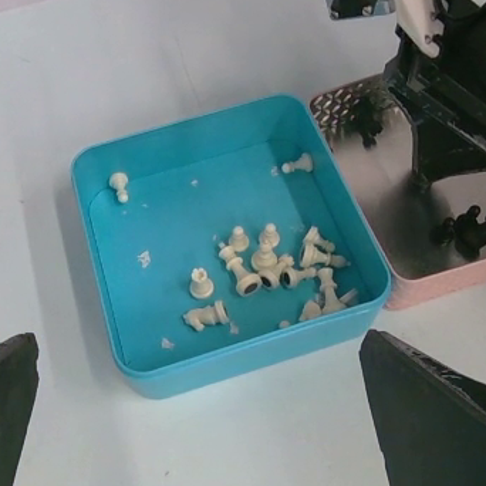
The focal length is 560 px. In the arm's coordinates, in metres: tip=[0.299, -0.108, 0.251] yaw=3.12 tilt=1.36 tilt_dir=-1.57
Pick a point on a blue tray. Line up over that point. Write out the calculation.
Blue tray: at (205, 175)
Where the gripper would land: (235, 472)
Offset right in the picture: about -0.018 m
Offset up in the picture: about 0.233 m
Picture right, in the arm's axes = (cos(yaw), sin(yaw)) = (cos(3.12), sin(3.12)) = (-1.000, 0.022)
Picture up, in the arm's axes = (-sin(yaw), cos(yaw)) = (-0.022, -1.000)
Move = offset right * picture right + offset up * picture up = -0.018 * (-1.000, 0.022) + 0.233 * (-0.022, -1.000) = (0.013, -0.233) m
New position = tip + move = (0.299, -0.108) + (0.013, -0.233) = (0.312, -0.341) m
Distance to move = sqrt(0.013^2 + (-0.233)^2) = 0.233 m
Lined up to begin with (within 0.02 m)? 0.233 >= 0.02, so no
